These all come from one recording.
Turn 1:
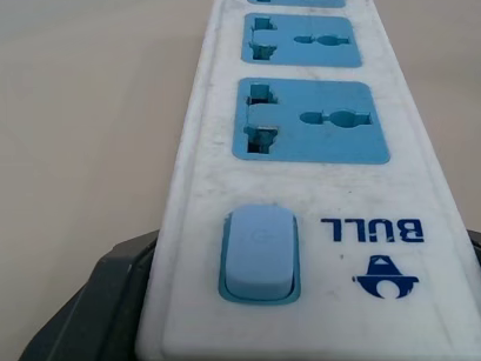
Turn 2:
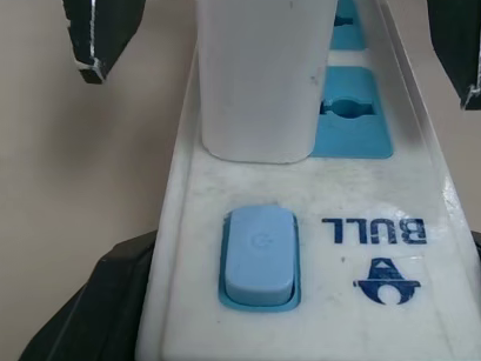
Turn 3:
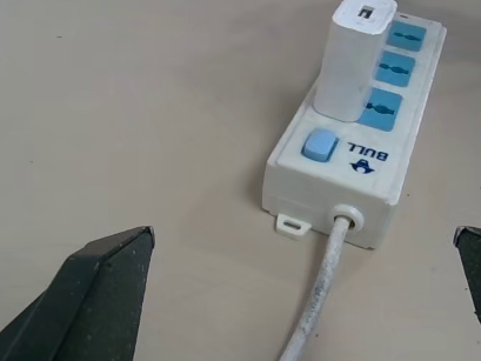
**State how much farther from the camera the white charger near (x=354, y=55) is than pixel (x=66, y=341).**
0.12 meters

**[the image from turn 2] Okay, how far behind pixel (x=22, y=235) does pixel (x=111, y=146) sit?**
0.02 meters

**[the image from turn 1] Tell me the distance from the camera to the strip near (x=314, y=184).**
0.09 meters

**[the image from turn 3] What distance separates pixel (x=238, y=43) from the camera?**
0.32 meters

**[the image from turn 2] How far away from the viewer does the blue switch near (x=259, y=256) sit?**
0.08 meters

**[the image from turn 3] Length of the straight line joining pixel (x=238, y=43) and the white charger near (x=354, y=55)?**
0.15 meters

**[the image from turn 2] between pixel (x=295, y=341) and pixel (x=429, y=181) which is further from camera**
Pixel (x=429, y=181)

